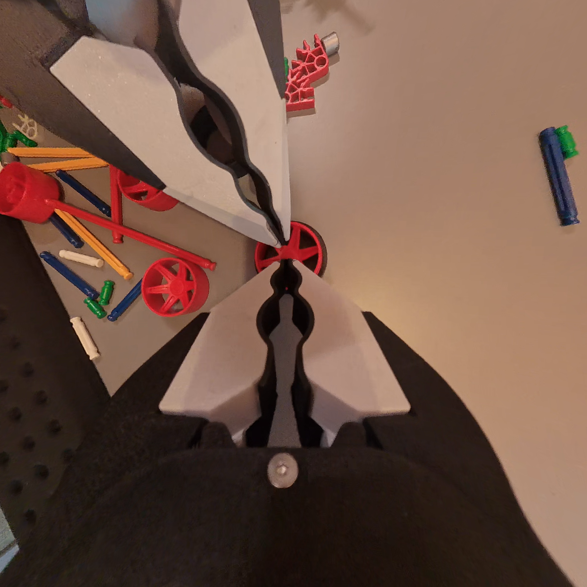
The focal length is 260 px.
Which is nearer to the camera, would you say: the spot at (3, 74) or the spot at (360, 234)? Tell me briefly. The spot at (3, 74) is nearer the lens.
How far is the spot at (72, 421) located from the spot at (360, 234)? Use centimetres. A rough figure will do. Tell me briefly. 22 cm or so.
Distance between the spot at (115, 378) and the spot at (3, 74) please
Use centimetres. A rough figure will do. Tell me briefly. It's about 18 cm.
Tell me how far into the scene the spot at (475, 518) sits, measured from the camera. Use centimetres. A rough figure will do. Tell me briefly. Its depth is about 5 cm.
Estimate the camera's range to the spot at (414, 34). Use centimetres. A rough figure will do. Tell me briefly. I'd estimate 16 cm.
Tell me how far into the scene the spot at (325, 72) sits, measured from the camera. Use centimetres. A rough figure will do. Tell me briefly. Close to 17 cm.
